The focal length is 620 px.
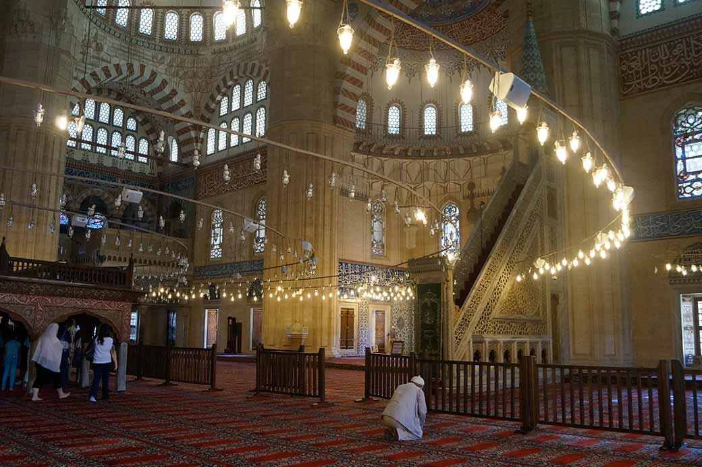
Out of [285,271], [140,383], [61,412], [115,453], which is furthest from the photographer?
[285,271]

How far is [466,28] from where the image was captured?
17.6 meters

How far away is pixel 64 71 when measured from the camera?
14227 mm

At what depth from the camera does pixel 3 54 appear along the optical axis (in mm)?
13914

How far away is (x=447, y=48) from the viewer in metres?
19.3

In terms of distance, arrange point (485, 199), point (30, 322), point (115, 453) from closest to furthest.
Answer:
1. point (115, 453)
2. point (30, 322)
3. point (485, 199)

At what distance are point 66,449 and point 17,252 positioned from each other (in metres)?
10.6

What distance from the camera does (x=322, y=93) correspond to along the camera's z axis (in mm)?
14391

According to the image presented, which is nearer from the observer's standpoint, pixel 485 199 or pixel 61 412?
pixel 61 412

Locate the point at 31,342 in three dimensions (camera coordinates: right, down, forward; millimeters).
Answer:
(-4079, 1387, 7863)

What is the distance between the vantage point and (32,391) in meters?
7.10

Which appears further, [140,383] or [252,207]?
[252,207]

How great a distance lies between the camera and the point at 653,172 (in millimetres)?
10852

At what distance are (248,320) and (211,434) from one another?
14021mm

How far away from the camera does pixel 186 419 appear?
18.7 ft

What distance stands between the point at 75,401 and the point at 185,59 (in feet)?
52.0

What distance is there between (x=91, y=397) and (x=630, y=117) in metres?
9.87

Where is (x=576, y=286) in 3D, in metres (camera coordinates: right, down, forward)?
(3.84, 0.90, 10.52)

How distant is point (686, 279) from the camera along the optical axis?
10.2m

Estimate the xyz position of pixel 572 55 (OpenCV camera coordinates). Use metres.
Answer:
(3.93, -3.15, 10.92)

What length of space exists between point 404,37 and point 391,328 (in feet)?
29.1

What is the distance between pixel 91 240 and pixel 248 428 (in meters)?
15.2
